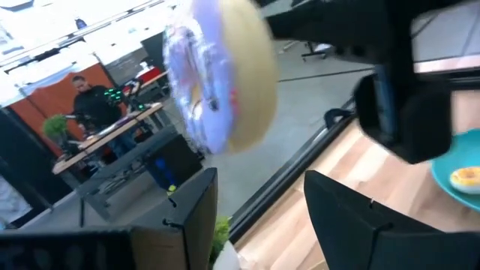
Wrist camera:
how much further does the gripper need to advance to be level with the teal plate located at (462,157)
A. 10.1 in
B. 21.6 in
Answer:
A.
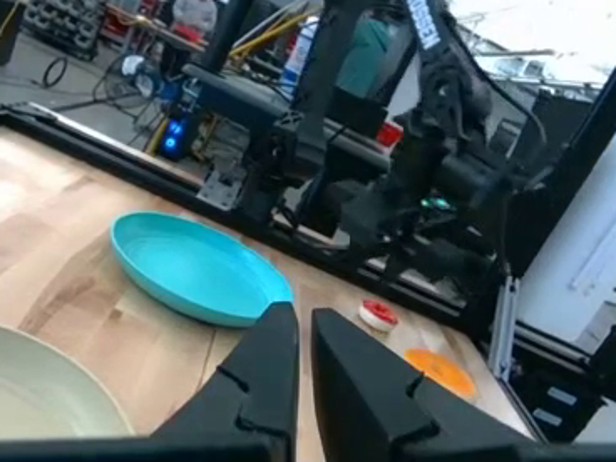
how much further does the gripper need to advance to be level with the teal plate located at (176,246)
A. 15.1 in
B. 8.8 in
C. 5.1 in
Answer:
A.
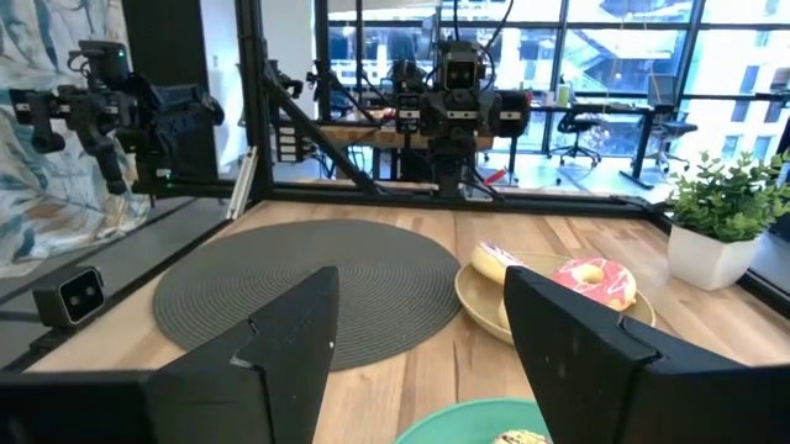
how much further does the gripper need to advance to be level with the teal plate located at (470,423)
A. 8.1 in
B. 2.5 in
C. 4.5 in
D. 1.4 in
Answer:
C.
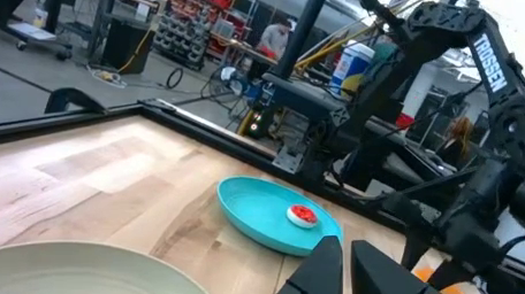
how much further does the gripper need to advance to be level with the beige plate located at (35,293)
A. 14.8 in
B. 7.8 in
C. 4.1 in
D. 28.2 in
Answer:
C.
